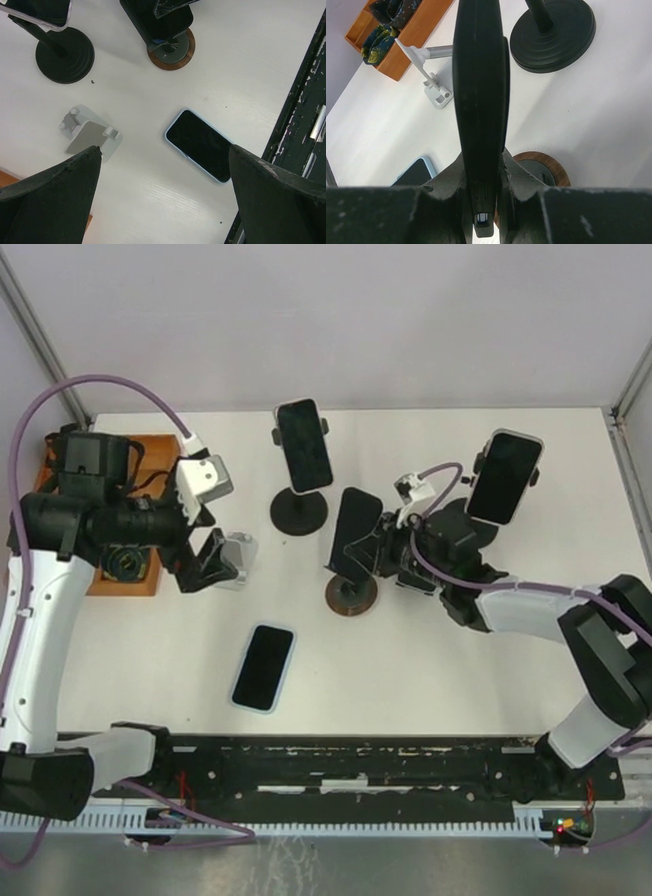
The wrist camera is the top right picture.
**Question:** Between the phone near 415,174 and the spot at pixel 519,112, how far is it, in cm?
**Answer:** 18 centimeters

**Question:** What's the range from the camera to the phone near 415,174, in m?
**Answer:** 0.33 meters

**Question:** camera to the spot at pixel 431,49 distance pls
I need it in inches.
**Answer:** 12 inches

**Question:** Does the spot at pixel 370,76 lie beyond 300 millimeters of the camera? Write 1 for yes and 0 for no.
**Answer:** 1

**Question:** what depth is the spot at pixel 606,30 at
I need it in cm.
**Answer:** 26 centimeters

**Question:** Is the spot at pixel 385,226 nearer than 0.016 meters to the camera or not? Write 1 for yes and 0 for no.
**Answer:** 0

